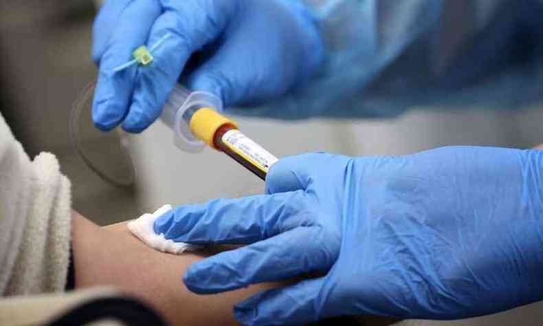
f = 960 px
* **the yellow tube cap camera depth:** 51.0 cm.
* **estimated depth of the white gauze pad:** 46.3 cm.
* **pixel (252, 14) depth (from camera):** 61.2 cm.
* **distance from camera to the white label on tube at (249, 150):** 48.9 cm.
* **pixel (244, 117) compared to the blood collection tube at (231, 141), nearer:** The blood collection tube at (231, 141).
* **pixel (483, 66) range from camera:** 63.6 cm.
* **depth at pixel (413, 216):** 45.1 cm.
